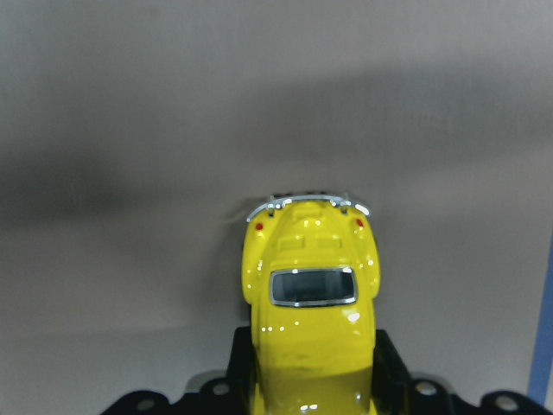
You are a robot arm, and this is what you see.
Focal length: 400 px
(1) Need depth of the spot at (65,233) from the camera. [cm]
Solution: 14.2 centimeters
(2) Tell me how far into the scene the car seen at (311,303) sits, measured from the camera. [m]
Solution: 0.128 meters
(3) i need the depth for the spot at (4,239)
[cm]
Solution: 14.1 centimeters
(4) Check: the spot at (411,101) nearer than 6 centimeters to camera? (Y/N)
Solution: N
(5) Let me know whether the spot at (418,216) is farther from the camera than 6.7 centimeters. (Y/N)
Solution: Y
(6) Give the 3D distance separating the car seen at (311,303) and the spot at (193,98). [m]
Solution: 0.076 meters
